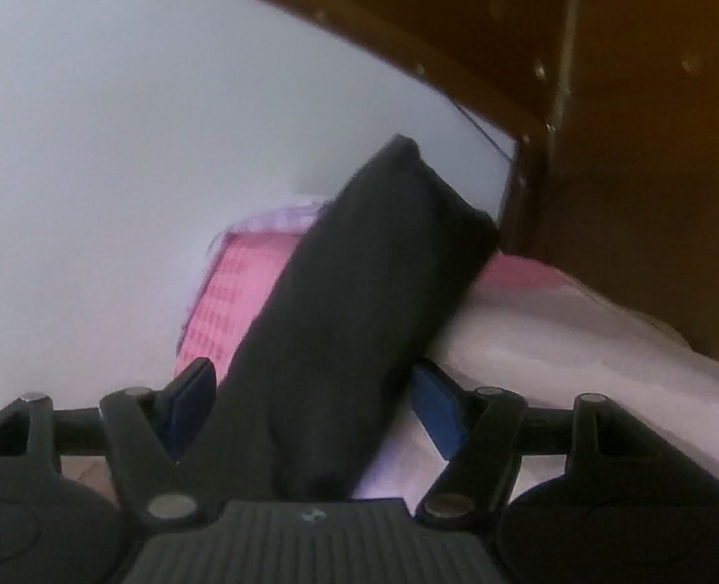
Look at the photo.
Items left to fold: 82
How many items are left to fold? There are 82 items left to fold.
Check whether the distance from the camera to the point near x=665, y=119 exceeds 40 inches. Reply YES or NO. NO.
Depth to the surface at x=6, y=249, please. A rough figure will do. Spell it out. Fifteen inches.
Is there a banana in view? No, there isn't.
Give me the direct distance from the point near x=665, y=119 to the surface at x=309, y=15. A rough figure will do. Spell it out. Eighteen inches.
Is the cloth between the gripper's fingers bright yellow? No, it's black or dark grey.
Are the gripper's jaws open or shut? Open.
